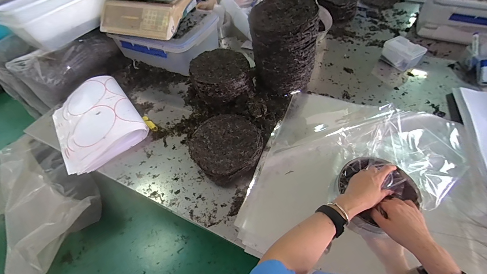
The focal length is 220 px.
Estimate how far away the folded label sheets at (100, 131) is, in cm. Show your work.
Endpoints: (66, 170), (145, 121)
Actual size ≈ 32.7 cm
Size in pixels = √((145 − 66)² + (170 − 121)²) = 93 px
Distance = focal length × actual size / size in pixels = 220 × 32.7 / 93 = 77.4 cm
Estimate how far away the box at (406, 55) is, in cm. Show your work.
Endpoints: (383, 44), (419, 62)
Actual size ≈ 16.2 cm
Size in pixels = √((419 − 383)² + (62 − 44)²) = 40 px
Distance = focal length × actual size / size in pixels = 220 × 16.2 / 40 = 89.1 cm
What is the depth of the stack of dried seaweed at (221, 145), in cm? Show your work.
Endpoints: (202, 171), (255, 125)
Actual size ≈ 21.6 cm
Size in pixels = √((255 − 202)² + (171 − 125)²) = 70 px
Distance = focal length × actual size / size in pixels = 220 × 21.6 / 70 = 67.9 cm
